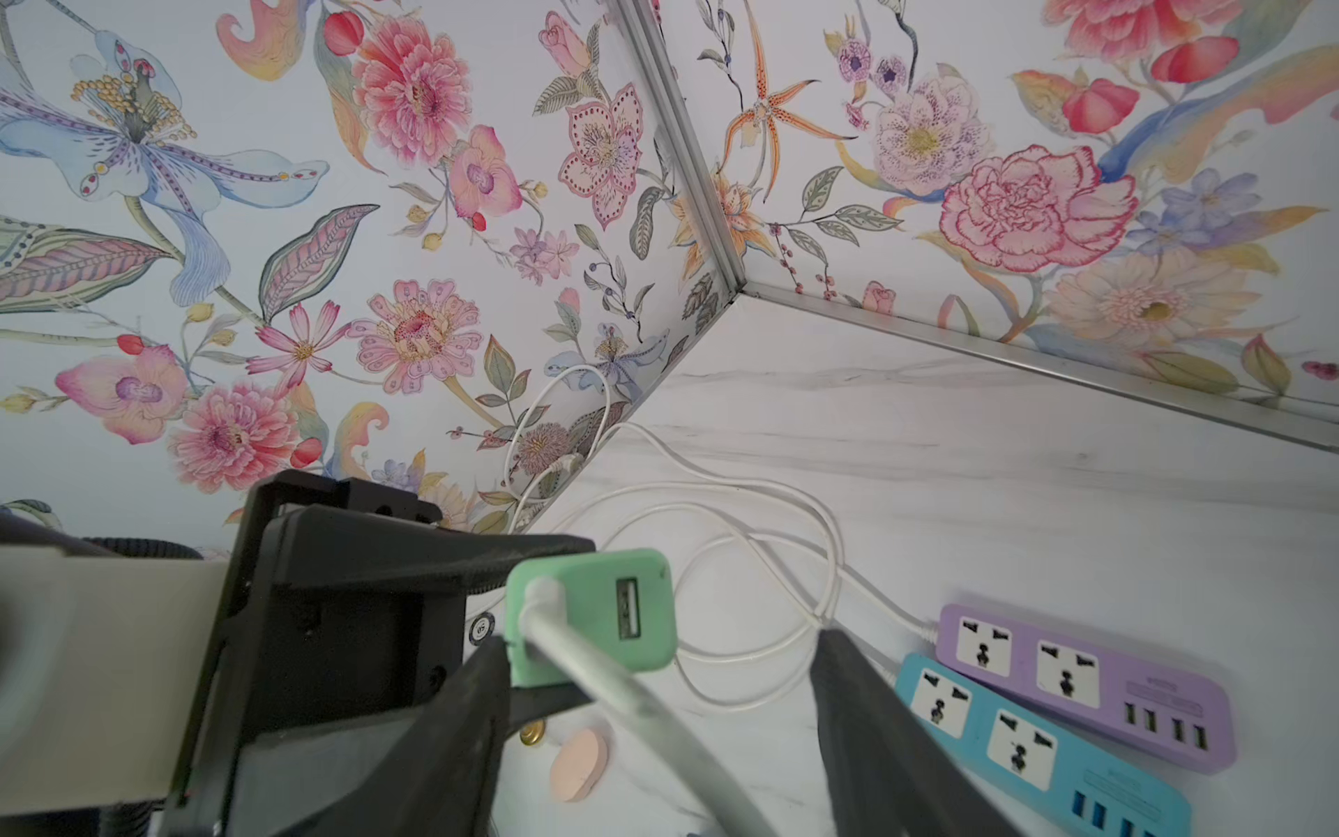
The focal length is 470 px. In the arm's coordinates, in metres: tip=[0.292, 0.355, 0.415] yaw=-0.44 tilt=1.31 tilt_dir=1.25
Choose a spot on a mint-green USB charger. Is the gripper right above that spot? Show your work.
Mint-green USB charger: pixel (610, 617)
Where the gripper would land: (657, 668)
Offset right in the image ≈ -0.010 m
Offset up in the image ≈ 0.011 m
Image right, in the arm's axes = (cos(yaw), sin(yaw)) = (cos(-0.44), sin(-0.44)) = (0.905, -0.426)
Image up, in the arm's axes = (-sin(yaw), cos(yaw)) = (0.426, 0.905)
Move = offset right × image right + offset up × image up = -0.010 × (0.905, -0.426) + 0.011 × (0.426, 0.905) = (-0.004, 0.014) m
Goal = tip + move = (0.292, 0.355) + (-0.004, 0.014) = (0.288, 0.369) m
Length of the move = √((-0.004)² + 0.014²) = 0.015 m
Lined up (within 0.02 m)? 0.015 < 0.02, so yes
